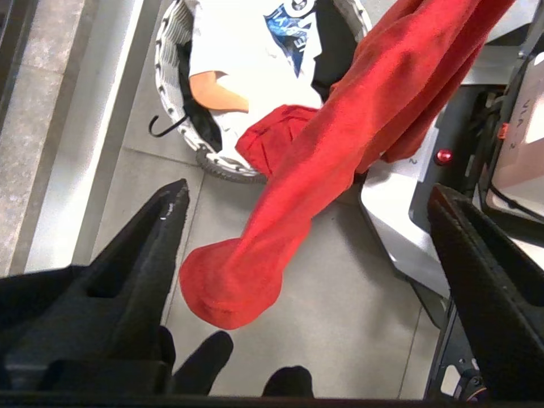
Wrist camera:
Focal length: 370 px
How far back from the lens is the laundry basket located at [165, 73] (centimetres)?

Approx. 65.2 cm.

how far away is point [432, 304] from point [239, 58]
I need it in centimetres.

Approx. 55.3 cm.

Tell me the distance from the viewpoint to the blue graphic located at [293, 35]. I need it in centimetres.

Approx. 60.4 cm.

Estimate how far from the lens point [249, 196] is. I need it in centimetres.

Approx. 95.9 cm.

